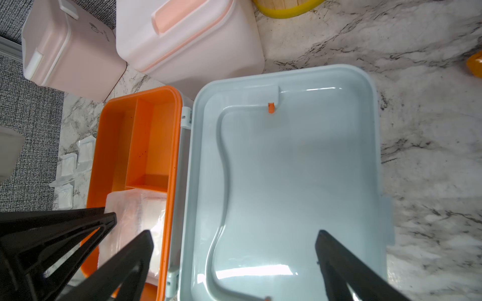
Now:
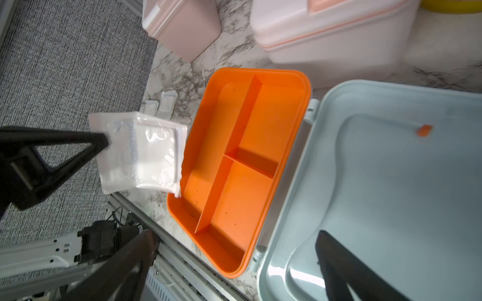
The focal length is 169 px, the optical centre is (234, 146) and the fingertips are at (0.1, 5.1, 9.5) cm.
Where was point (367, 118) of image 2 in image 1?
[234, 110]
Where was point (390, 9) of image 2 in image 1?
[218, 20]
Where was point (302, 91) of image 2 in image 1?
[175, 102]
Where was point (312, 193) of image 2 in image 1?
[208, 195]
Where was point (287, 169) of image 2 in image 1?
[179, 179]
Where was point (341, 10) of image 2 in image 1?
[182, 28]
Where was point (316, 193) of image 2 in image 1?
[212, 194]
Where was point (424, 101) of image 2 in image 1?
[262, 85]
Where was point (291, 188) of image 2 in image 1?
[187, 195]
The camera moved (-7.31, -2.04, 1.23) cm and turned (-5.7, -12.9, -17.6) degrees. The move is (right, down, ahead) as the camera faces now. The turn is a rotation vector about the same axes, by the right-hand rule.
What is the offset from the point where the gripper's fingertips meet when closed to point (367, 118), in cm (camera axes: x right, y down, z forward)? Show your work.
Same point in image 1: (234, 110)
Lens distortion: small
Without the rotation = (234, 110) rotated by (5.7, 12.9, 17.6) degrees = (287, 98)
Disparity in x = 287 - 367 = -80 px
Pixels from centre = 287 - 234 = 53 px
Depth = (focal length * move right - pixels from centre * move ahead) / disparity = (169 * (-7.31) - 53 * 1.23) / (-80) = (-1235.39 - 65.19) / (-80) = -1300.58 / (-80) = 16.3 cm
Right of the camera = (x - centre x) * depth / focal length = (367 - 234) * 16.3 / 169 = 12.8 cm
Down from the camera = (y - centre y) * depth / focal length = (118 - 146) * 16.3 / 169 = -2.7 cm
From the fingertips = (right, down, depth) - fingertips = (12.8, -2.7, 16.3) - (0.1, 5.1, 9.5) = (12.7, -7.8, 6.8) cm
Would the fingertips close on that exact spot? no
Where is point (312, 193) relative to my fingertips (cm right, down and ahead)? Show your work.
Same point in image 1: (208, 195)
Lens distortion: small
Without the rotation = (208, 195) rotated by (5.7, 12.9, 17.6) degrees = (235, 173)
Disparity in x = 235 - 312 = -77 px
Pixels from centre = 235 - 234 = 1 px
Depth = (focal length * move right - pixels from centre * move ahead) / disparity = (169 * (-7.31) - 1 * 1.23) / (-77) = (-1235.39 - 1.23) / (-77) = -1236.62 / (-77) = 16.1 cm
Right of the camera ~ 7.4 cm
Down from the camera ~ 4.2 cm
From the fingertips = (right, down, depth) - fingertips = (7.4, 4.2, 16.1) - (0.1, 5.1, 9.5) = (7.3, -0.9, 6.6) cm
Would the fingertips close on that exact spot? no
